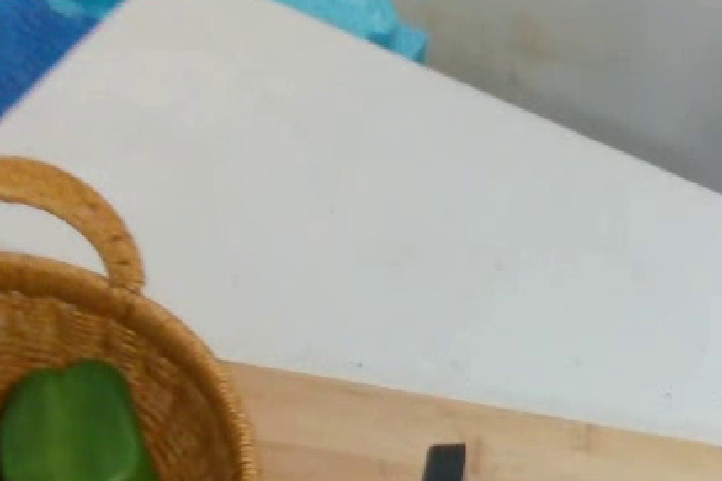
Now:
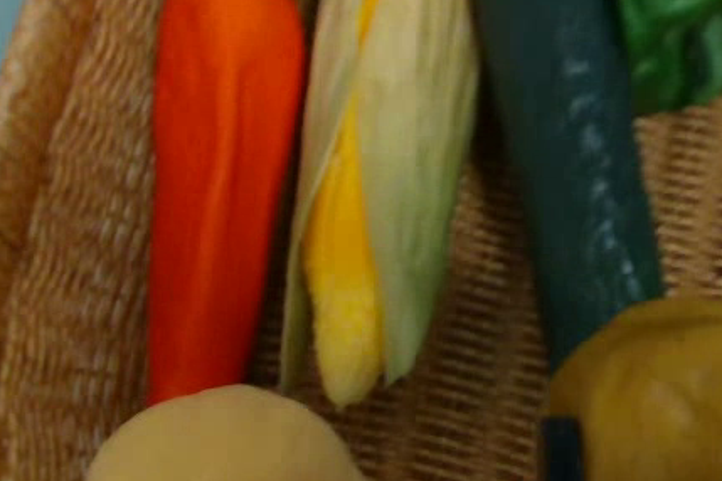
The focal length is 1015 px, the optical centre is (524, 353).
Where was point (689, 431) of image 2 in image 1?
out of view
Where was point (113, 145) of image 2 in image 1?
out of view
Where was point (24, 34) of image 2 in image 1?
out of view
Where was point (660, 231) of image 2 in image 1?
out of view
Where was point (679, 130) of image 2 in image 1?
out of view
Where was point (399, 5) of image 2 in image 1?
out of view
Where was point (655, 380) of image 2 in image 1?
out of view
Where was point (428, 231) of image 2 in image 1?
out of view
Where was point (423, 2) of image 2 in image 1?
out of view
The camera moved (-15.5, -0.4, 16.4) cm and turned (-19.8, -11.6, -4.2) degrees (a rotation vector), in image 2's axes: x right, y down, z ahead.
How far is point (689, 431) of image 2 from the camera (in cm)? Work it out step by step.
Match in image 1: out of view, so can't triangulate
Depth by eye ≈ 18.1 cm
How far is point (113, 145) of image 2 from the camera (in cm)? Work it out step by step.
Match in image 1: out of view, so can't triangulate
Depth by eye ≈ 32.0 cm
